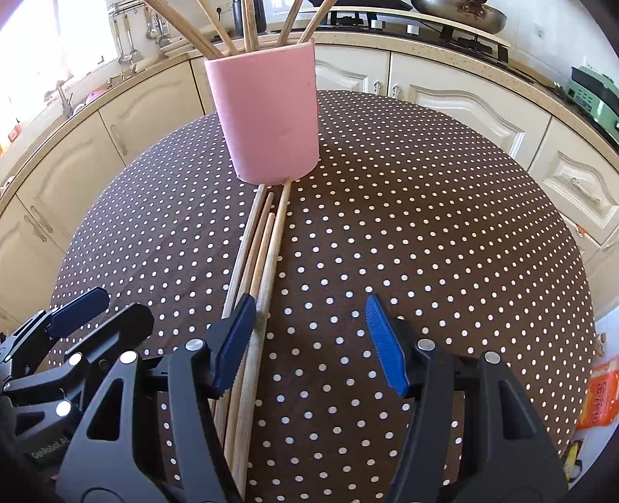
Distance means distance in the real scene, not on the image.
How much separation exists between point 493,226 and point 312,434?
201 millimetres

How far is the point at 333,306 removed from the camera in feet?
0.44

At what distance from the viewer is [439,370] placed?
0.06 m

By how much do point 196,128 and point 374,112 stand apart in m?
0.25

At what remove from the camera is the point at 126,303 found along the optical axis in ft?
0.45

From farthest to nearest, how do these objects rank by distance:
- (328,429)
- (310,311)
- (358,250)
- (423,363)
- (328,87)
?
(328,87), (358,250), (310,311), (328,429), (423,363)

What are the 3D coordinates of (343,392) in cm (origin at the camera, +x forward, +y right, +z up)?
(10.4, 1.7, -8.0)

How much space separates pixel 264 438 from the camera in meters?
0.09

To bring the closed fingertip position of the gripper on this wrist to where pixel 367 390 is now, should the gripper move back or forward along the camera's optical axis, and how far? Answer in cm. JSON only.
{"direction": "back", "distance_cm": 2.6}

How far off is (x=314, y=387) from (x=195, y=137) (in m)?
0.31

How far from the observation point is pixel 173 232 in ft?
0.57

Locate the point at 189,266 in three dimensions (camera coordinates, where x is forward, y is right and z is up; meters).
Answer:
(0.154, -0.086, -0.020)

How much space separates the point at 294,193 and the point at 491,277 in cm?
16.6

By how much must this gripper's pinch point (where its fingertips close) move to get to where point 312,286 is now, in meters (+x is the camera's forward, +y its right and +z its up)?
(0.012, 0.000, 0.007)

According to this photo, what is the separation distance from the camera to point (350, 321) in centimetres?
12.8

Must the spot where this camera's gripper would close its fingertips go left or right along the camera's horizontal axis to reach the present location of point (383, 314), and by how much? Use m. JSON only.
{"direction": "right", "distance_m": 0.031}

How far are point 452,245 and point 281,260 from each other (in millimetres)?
123

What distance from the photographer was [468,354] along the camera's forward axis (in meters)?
0.11

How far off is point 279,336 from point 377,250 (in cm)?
8.3

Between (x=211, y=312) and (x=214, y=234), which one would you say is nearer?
(x=211, y=312)

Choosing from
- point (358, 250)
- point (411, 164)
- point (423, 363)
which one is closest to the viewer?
point (423, 363)

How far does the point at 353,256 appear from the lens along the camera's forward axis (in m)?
0.15

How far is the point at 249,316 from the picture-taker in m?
0.10

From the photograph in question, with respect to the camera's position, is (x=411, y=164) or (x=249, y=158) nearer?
(x=249, y=158)

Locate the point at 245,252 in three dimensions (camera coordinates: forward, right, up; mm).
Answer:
(154, -43, -9)

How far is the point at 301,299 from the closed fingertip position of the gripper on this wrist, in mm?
10
